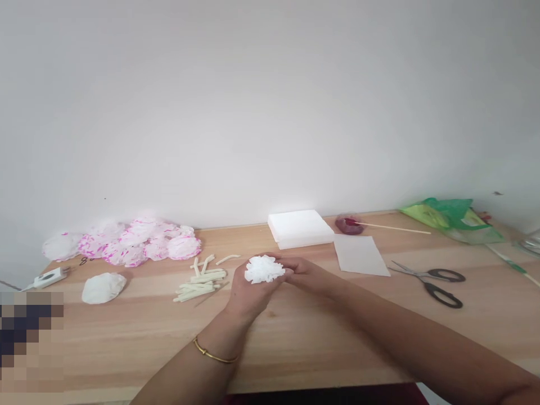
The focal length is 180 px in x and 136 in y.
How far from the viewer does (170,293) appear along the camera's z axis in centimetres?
35.0

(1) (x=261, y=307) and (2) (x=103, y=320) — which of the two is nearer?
(1) (x=261, y=307)

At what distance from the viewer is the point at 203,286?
36.0 centimetres

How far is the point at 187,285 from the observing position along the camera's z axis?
0.360 m

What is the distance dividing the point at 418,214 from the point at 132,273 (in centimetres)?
78.7

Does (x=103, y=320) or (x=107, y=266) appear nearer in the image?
(x=103, y=320)

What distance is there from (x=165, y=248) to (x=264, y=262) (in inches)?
11.62

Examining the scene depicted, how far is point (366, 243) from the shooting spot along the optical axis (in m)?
0.506

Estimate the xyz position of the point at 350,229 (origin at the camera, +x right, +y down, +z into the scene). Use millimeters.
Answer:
(201, 93, 518)

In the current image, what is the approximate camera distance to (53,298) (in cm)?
33.1

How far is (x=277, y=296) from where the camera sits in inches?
14.74

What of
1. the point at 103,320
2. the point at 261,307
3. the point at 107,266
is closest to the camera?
the point at 261,307

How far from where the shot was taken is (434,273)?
1.447ft

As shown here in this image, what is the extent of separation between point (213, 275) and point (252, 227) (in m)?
0.206

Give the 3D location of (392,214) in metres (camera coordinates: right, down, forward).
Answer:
(0.343, 0.047, 0.601)

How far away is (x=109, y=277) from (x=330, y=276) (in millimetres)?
454

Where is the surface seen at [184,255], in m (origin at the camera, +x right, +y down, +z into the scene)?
(-0.214, 0.176, 0.413)

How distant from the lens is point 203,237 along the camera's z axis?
1.611ft

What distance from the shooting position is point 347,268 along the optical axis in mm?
434

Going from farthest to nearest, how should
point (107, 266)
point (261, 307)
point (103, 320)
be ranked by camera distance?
point (107, 266) > point (103, 320) > point (261, 307)

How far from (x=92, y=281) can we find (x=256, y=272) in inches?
14.85

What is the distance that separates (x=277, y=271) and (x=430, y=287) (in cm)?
33.6

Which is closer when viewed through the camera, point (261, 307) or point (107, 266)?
point (261, 307)
